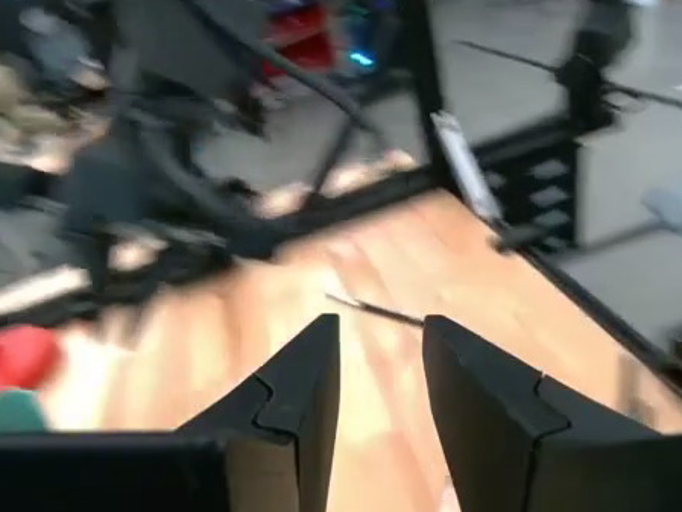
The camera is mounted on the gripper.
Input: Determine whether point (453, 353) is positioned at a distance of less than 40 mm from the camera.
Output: no
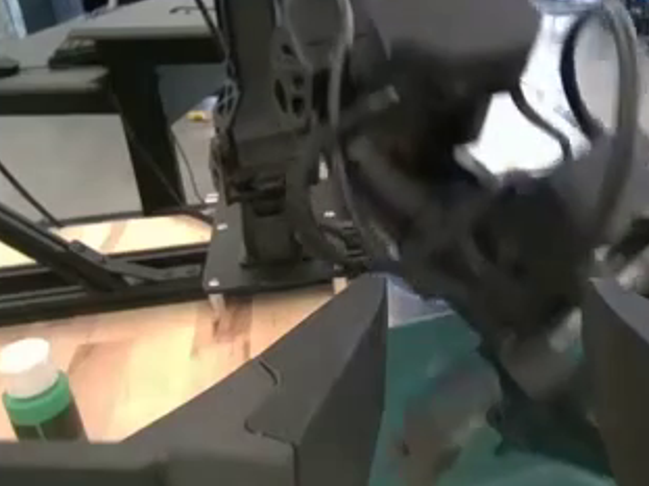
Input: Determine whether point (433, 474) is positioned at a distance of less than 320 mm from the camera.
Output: yes
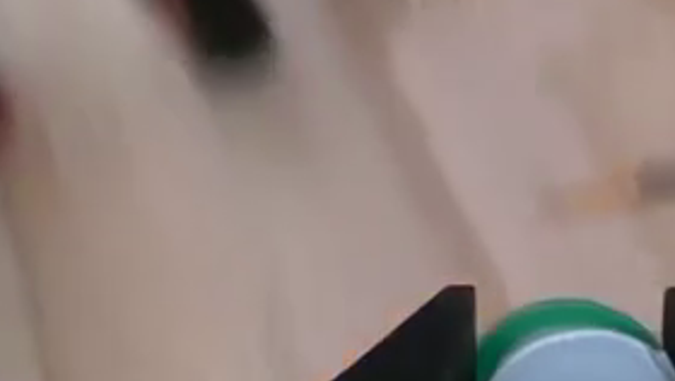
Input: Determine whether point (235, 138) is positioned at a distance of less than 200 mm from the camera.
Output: no
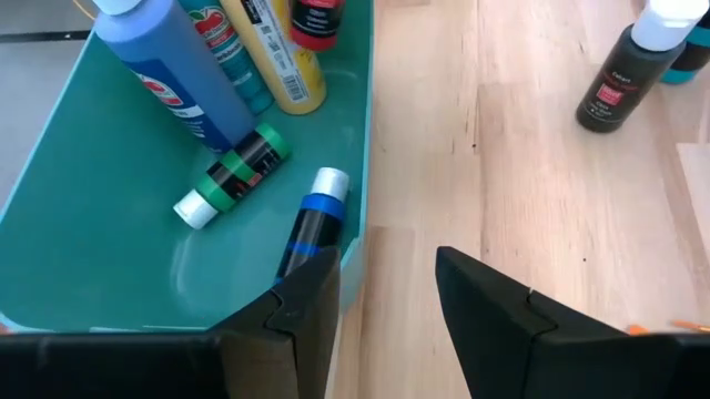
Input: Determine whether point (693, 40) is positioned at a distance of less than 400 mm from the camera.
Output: yes
